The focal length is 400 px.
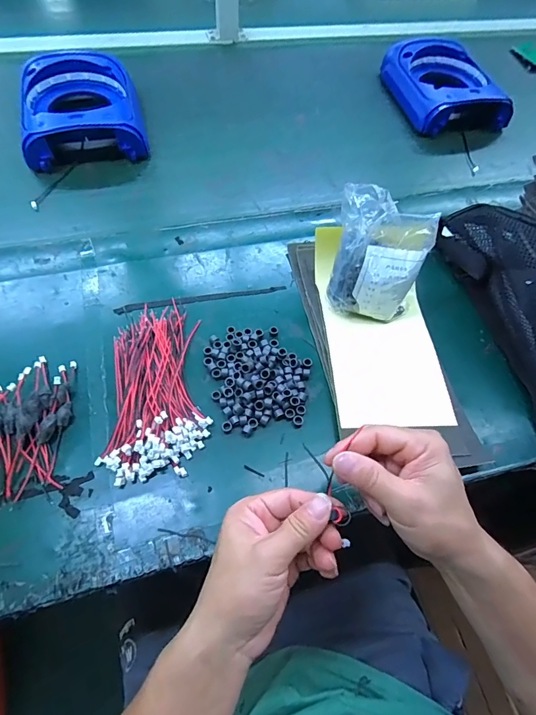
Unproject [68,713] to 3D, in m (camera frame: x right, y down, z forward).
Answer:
(-0.437, 0.781, 0.868)

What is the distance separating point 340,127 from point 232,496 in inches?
24.67

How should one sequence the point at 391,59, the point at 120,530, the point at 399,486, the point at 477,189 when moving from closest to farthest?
1. the point at 399,486
2. the point at 120,530
3. the point at 477,189
4. the point at 391,59

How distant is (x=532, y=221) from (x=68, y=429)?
20.54 inches

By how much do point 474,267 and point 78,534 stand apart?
0.507 meters

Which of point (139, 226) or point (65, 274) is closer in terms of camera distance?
point (65, 274)

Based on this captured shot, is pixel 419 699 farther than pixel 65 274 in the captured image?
No

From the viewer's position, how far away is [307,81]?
0.706m

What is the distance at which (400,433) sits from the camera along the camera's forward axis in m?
0.277

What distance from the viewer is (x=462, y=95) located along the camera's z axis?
2.111 ft

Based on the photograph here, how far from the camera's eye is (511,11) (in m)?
1.291

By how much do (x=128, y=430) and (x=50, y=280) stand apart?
0.744ft

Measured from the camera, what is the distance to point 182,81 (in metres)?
0.702

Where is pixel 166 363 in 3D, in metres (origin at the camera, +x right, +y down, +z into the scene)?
(-0.106, 0.006, 0.412)

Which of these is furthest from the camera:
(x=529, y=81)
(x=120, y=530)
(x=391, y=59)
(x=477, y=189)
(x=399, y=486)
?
(x=529, y=81)

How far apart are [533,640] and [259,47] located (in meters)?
0.962

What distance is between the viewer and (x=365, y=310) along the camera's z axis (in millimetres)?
440

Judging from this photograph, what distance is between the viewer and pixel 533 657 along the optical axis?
0.269 meters

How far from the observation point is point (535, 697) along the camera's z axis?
0.278m

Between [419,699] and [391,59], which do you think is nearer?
[419,699]

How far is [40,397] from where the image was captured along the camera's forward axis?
1.250 ft

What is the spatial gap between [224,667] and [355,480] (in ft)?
0.458

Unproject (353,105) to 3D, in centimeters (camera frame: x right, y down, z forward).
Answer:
(15.1, -44.7, 70.1)
